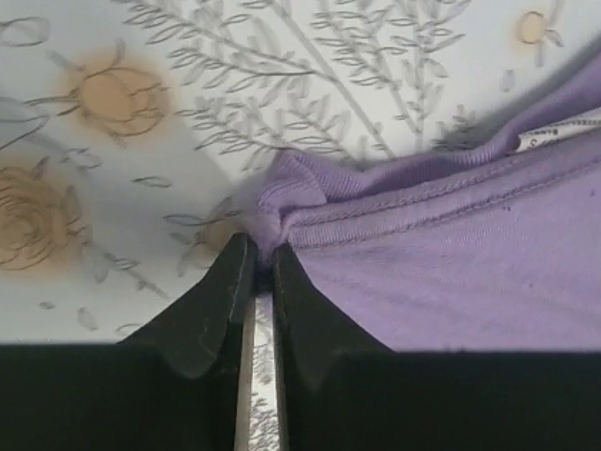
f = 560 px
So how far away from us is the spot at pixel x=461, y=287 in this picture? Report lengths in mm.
The spot at pixel x=461, y=287 sits about 174 mm away.

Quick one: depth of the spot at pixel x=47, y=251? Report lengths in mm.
Roughly 134 mm.

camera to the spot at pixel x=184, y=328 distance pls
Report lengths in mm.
It's roughly 86 mm from the lens.

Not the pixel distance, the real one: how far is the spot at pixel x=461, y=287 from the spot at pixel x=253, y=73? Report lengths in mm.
Estimated: 92 mm.

